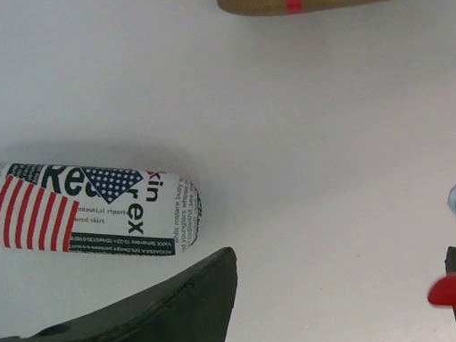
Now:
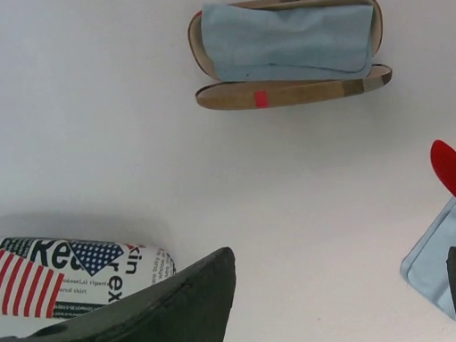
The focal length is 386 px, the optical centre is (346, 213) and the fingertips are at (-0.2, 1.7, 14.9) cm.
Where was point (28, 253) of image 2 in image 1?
[38, 178]
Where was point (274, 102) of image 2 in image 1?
[309, 3]
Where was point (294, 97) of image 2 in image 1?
out of view
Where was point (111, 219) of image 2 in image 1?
[125, 144]
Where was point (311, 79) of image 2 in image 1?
out of view
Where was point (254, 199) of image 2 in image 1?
[285, 124]
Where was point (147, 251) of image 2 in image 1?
[169, 177]
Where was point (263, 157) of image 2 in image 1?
[294, 75]
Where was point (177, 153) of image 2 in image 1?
[195, 69]
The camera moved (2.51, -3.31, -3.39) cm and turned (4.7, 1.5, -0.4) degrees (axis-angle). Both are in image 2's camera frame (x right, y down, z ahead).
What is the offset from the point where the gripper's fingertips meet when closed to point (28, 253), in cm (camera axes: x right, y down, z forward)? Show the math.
Match in image 1: (38, 178)
Lens distortion: small
Corrected for the turn = (38, 178) rotated by (-4.7, -1.5, 0.4) degrees = (23, 207)
Shift in y = 207 - 253 = -46 px
Pixels from centre = 207 - 213 = -6 px
Depth = (focal length * move down - pixels from centre * move ahead) / shift = (386 * (-3.31) - (-6) * (-3.39)) / (-46) = (-1277.66 - 20.34) / (-46) = -1298 / (-46) = 28.2 cm
Right of the camera ≈ -23.6 cm
Down from the camera ≈ 3.0 cm
From the fingertips = (right, down, depth) - fingertips = (-23.6, 3.0, 28.2) - (-0.2, 1.7, 14.9) = (-23.4, 1.3, 13.3) cm
Between the fingers? no
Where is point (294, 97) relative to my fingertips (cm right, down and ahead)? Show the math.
Match in image 1: out of view, so can't triangulate
Depth ≈ 29.4 cm
Right of the camera = (x - centre x) * depth / focal length = (294 - 346) * 29.4 / 386 = -4.0 cm
Down from the camera = (y - centre y) * depth / focal length = (97 - 213) * 29.4 / 386 = -8.8 cm
From the fingertips = (right, down, depth) - fingertips = (-4.0, -8.8, 29.4) - (-0.2, 1.7, 14.9) = (-3.8, -10.5, 14.5) cm
Between the fingers? no
